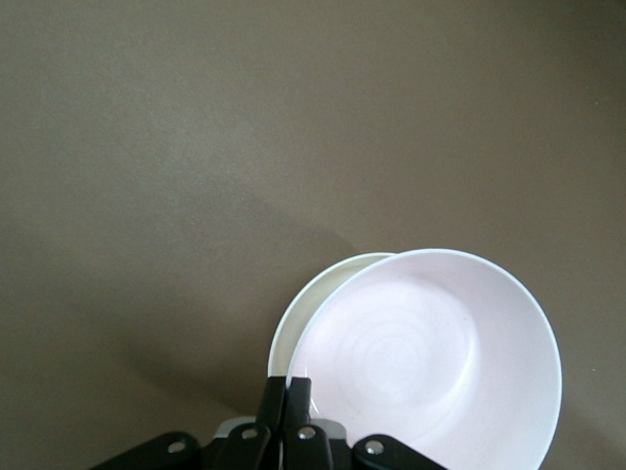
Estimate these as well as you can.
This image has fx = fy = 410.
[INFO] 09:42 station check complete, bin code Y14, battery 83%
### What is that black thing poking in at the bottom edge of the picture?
A gripper

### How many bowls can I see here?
There are two bowls.

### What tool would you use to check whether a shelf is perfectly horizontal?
A spirit level

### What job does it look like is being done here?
Handling stacked bowls

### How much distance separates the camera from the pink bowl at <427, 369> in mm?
211

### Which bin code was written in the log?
Y14

